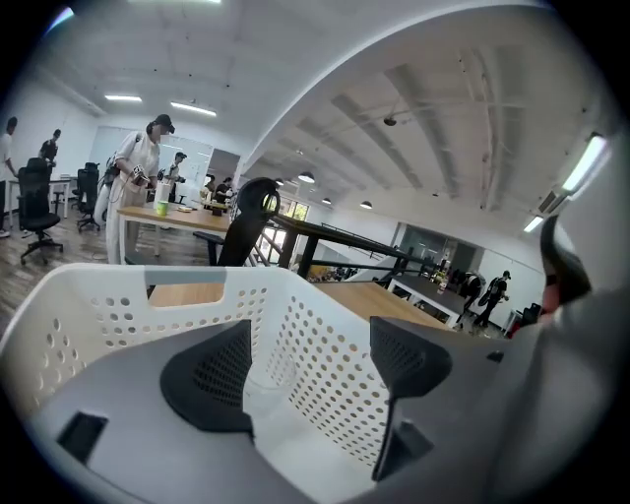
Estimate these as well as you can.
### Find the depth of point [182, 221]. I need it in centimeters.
100.5 centimeters

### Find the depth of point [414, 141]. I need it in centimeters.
289.6 centimeters

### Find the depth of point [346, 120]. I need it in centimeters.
312.3 centimeters

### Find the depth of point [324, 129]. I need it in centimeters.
382.7 centimeters

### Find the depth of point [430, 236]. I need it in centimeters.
545.4 centimeters

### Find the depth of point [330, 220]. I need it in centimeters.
775.8 centimeters

